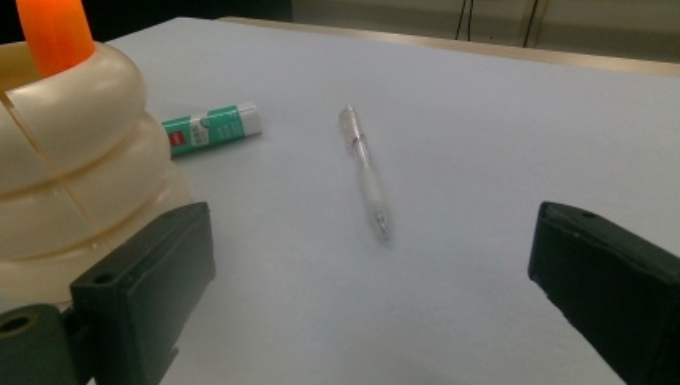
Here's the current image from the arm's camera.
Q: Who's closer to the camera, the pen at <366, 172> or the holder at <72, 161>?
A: The holder.
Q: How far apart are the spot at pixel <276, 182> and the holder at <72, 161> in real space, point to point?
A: 4.6 in.
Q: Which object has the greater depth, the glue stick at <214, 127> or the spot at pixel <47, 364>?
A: The glue stick at <214, 127>.
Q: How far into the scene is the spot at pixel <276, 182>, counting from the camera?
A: 9.1 in.
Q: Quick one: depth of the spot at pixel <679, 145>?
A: 9.1 in.
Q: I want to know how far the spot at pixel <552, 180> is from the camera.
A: 8.4 in.
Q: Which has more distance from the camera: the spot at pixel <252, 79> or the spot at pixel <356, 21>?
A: The spot at pixel <356, 21>.
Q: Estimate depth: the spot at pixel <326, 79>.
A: 13.9 in.
